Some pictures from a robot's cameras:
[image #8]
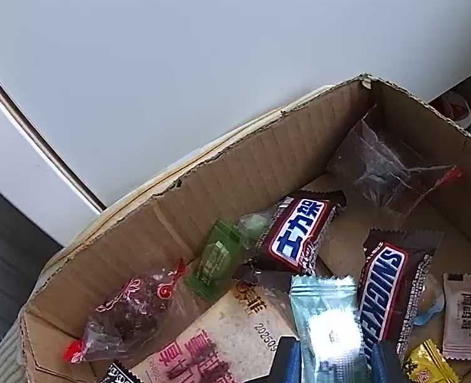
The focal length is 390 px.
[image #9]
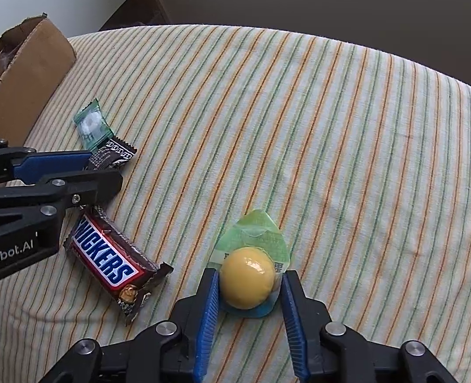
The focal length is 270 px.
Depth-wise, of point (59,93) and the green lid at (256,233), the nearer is the green lid at (256,233).
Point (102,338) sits 12.4 centimeters from the camera.
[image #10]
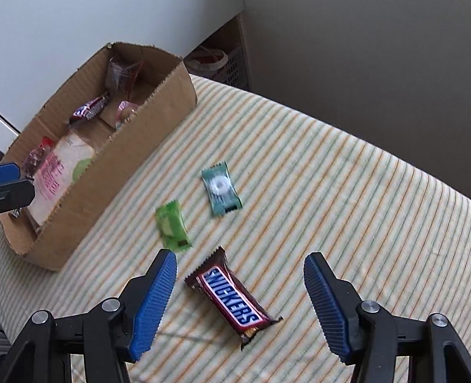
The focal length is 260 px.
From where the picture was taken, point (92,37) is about 32.6 centimeters away.
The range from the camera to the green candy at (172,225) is 22.5 centimeters.
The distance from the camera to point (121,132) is 21.1 centimeters.
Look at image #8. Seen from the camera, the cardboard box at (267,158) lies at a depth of 22.9 centimeters.
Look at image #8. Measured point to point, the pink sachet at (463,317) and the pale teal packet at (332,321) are 10.7 centimeters apart.
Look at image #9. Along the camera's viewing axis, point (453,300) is 9.7 centimeters out.
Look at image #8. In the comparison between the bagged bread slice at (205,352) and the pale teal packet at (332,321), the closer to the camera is the pale teal packet.
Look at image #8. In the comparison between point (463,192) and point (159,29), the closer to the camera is point (463,192).
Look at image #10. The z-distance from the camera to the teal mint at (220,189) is 23.2 centimeters.
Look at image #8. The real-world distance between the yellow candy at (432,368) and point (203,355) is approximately 12.0 centimeters.
